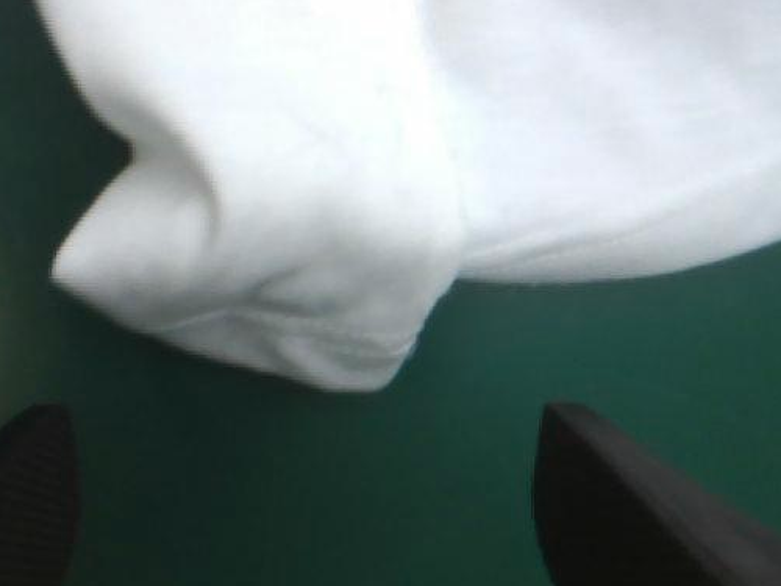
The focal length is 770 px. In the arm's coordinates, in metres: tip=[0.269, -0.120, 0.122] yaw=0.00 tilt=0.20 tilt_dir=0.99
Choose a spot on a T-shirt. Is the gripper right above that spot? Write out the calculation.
T-shirt: at (614, 144)
Where the gripper would land: (289, 369)
Gap right in the picture ≈ 0.071 m
Gap up in the picture ≈ 0.044 m
Picture right, in the arm's axes = (cos(yaw), sin(yaw)) = (cos(0.00), sin(0.00)) = (1.000, 0.000)
Picture up, in the arm's axes = (-sin(yaw), cos(yaw)) = (0.000, 1.000)
Move = gap right * picture right + gap up * picture up = 0.071 * (1.000, 0.000) + 0.044 * (0.000, 1.000) = (0.071, 0.044) m
Target = tip + move = (0.269, -0.120) + (0.071, 0.044) = (0.340, -0.076) m
Length of the move = sqrt(0.071^2 + 0.044^2) = 0.084 m
Lined up (within 0.02 m)? 0.084 >= 0.02, so no
